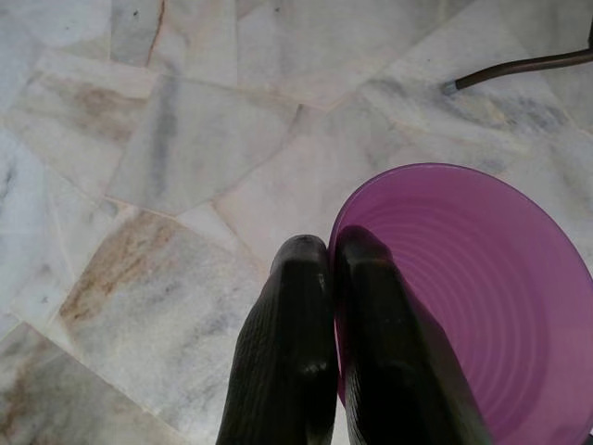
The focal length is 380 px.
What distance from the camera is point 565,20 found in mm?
835

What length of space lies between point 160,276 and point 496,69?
751mm

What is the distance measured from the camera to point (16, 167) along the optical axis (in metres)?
0.856

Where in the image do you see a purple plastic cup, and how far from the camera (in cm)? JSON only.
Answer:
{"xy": [472, 297], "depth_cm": 12.8}

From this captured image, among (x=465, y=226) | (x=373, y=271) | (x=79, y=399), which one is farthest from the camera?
(x=79, y=399)

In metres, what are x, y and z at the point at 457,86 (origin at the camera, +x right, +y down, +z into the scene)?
(0.310, -0.277, 0.754)

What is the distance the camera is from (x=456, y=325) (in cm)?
12.9

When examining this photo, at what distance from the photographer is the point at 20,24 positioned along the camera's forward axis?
963 mm

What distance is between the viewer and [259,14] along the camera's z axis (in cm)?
89.3

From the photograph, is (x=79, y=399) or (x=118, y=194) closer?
(x=79, y=399)

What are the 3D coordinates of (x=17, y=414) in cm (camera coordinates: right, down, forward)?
(-53.2, 35.4, 68.6)

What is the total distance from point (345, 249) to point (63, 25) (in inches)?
46.75

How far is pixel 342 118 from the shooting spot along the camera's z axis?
0.793 metres

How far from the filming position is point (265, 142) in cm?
79.7

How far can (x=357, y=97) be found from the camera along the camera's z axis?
806 mm

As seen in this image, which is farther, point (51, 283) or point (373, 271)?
point (51, 283)

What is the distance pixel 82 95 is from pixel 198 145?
1.120 ft

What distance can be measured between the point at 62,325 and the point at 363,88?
0.785 meters
